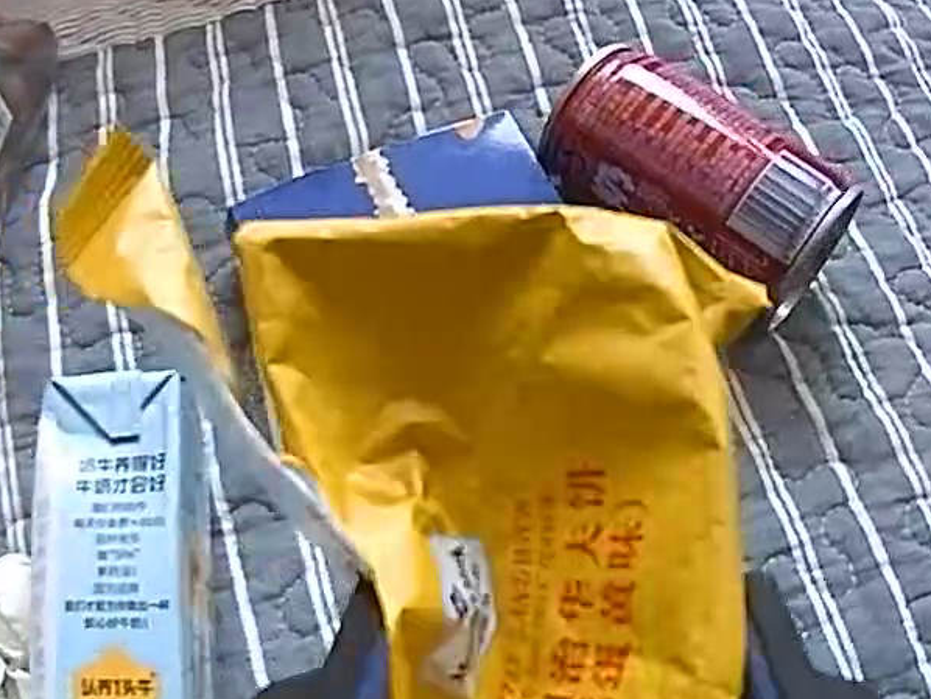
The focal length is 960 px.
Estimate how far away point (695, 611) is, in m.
0.101
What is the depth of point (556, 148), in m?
0.278
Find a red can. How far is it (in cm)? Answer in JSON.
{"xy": [643, 133], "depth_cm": 26.3}
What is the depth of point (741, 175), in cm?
25.6
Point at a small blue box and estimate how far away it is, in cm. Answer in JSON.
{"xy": [478, 161], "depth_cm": 28.0}
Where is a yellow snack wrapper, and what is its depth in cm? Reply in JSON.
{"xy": [495, 393], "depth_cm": 11.7}
